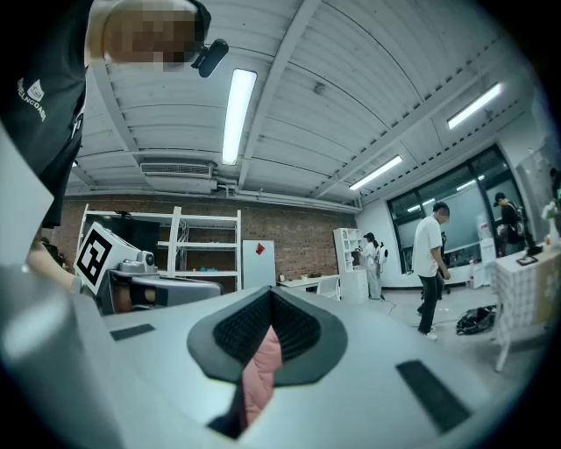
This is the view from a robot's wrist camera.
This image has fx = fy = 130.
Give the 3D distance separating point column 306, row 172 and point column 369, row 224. 268.7 cm
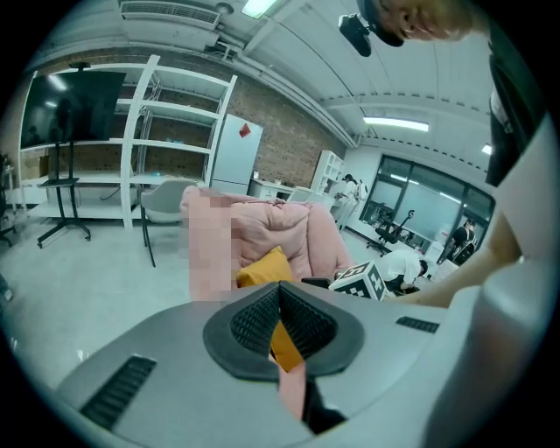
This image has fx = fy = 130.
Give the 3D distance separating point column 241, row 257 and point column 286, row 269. 13.1 cm
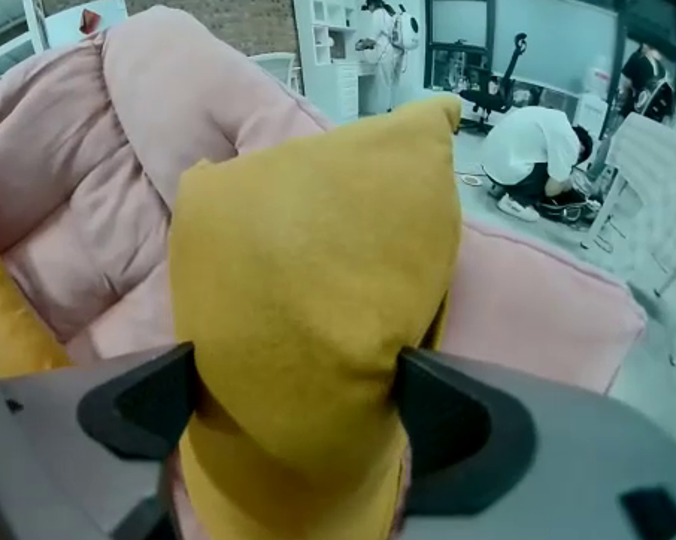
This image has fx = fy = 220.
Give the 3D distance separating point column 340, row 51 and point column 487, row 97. 207.7 cm
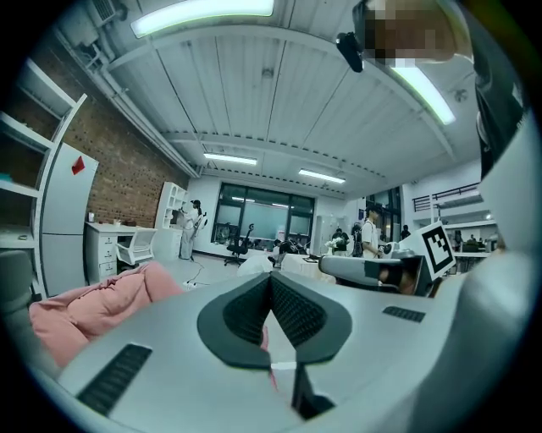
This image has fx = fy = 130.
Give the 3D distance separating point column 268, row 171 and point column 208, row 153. 185.1 cm
